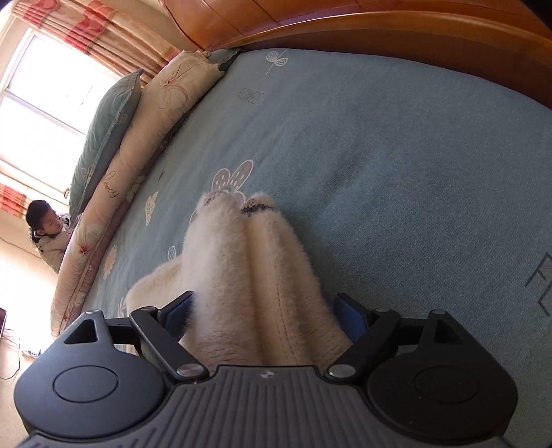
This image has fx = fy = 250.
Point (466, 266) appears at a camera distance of 0.118 m.
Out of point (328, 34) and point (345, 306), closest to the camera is point (345, 306).
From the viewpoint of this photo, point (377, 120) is 0.206 m away.
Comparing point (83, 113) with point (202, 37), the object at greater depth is point (83, 113).
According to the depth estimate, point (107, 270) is 0.815 m from the camera.
